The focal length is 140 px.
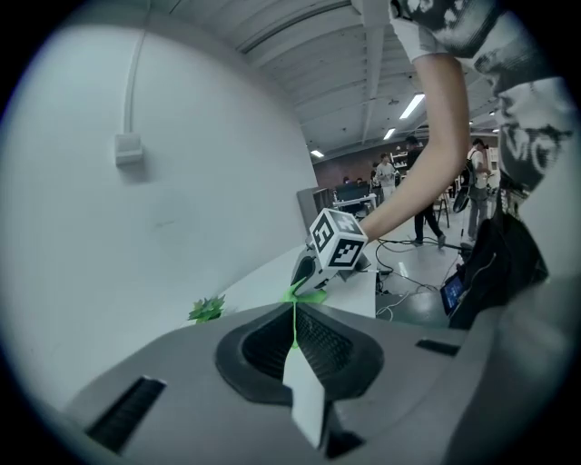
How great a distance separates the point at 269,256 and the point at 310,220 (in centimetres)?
63.3

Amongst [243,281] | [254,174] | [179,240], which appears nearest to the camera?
[179,240]

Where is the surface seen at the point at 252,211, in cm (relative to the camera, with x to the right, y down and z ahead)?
(-20.4, -12.0, 72.0)

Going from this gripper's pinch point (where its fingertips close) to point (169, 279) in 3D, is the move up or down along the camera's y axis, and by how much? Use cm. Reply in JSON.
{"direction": "down", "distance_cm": 9.2}

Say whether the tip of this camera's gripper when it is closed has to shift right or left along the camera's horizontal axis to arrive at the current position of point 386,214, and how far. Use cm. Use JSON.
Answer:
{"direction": "right", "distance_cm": 16.9}

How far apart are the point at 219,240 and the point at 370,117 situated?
454.8 centimetres

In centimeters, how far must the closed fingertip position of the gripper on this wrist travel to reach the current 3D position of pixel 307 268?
20.3

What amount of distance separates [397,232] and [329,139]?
3425 millimetres

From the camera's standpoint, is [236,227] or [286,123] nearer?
[236,227]

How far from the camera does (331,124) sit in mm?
3004

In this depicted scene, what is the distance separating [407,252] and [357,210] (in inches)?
67.17

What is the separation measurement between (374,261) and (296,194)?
967 millimetres

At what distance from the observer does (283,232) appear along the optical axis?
96.2 cm

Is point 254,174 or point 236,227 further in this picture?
point 254,174

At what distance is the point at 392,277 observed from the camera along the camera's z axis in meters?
1.505

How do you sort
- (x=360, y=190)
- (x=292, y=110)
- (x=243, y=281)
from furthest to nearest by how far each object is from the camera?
(x=360, y=190)
(x=292, y=110)
(x=243, y=281)

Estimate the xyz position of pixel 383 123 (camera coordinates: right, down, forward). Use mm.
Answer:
(2834, -3343, 3036)

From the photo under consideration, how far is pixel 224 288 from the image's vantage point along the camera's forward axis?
50.6 centimetres

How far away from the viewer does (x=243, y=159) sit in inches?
27.34

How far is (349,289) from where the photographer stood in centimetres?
33.1

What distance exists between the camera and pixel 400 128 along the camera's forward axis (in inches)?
126.79

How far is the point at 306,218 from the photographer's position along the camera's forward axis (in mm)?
1281

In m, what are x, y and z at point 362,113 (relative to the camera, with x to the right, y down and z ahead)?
(1.787, -2.967, 2.525)

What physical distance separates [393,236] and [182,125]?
320.7 cm

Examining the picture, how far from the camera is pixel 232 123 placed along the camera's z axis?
0.631 m

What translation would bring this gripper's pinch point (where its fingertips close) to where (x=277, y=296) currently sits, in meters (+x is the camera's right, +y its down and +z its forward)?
(-0.048, 0.138, 0.281)

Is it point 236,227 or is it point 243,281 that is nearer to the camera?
point 243,281
